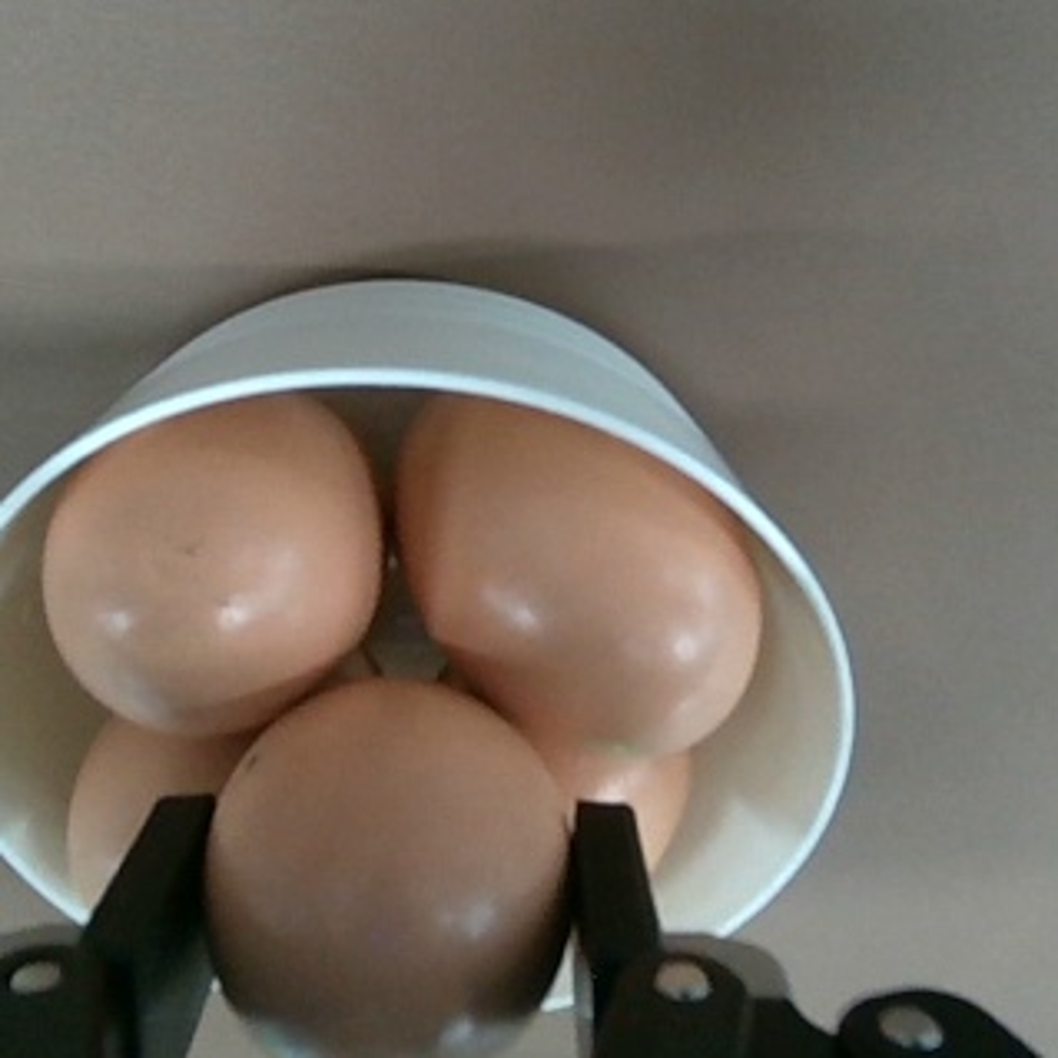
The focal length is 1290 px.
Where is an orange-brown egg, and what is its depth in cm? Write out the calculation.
Pixel: (386, 863)
Endpoints: (206, 881), (561, 892)
Apparent size = sqrt((561 - 206)^2 + (892 - 881)^2) = 355 px
True size: about 3.8 cm
Distance from the camera = focal length * true size / apparent size = 1290 * 3.8 / 355 = 13.8 cm
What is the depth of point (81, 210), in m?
0.178
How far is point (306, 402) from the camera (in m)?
0.164
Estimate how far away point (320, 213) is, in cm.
17.8
